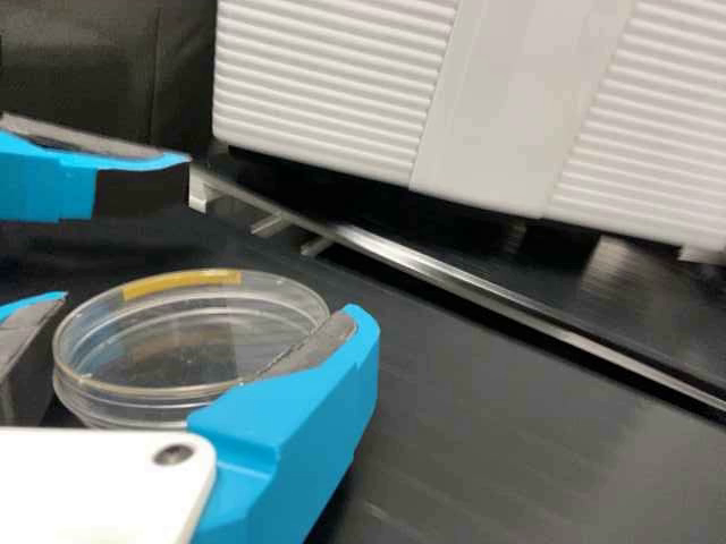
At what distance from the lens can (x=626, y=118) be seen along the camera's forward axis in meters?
0.25

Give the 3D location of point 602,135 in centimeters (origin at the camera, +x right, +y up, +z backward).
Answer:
(12.3, 6.9, -25.1)

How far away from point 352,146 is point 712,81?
0.17 metres

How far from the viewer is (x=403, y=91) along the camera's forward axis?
0.821 ft

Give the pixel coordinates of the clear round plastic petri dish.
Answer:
(170, 353)

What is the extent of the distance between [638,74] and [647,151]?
40 millimetres

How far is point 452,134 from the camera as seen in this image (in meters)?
0.26

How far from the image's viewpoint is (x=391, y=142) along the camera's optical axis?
26.5 cm

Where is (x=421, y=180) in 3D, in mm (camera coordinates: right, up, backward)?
(35, 51, -273)

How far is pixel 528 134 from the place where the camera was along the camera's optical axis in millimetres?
252

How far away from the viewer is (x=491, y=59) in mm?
235

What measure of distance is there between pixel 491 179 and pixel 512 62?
58 mm

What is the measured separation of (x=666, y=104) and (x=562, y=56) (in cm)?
5.8

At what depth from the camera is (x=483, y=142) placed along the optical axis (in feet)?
0.84

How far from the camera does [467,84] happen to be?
0.797ft
